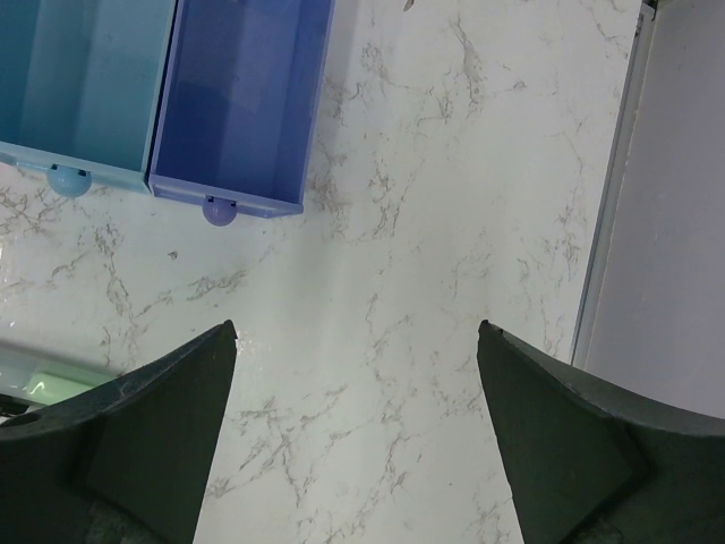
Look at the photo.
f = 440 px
Q1. Camera-to-spot at pixel (x=444, y=251) range? Give it in cm.
A1. 34.7 centimeters

Q2. From the camera's point of view, which is nearer: the spot at pixel (x=350, y=464) or the spot at pixel (x=202, y=449)?
A2. The spot at pixel (x=202, y=449)

Q3. How far do you reckon the spot at pixel (x=639, y=153) is from the spot at pixel (x=350, y=464)? Give it in cm.
A3. 41.8 centimeters

Q4. How far is the spot at pixel (x=639, y=153) beyond the spot at pixel (x=269, y=503) as seen from the camera? Give it in cm.
A4. 14.5 centimeters

Q5. Which one is more in the foreground, the spot at pixel (x=400, y=433) or the spot at pixel (x=44, y=135)?
A5. The spot at pixel (x=44, y=135)

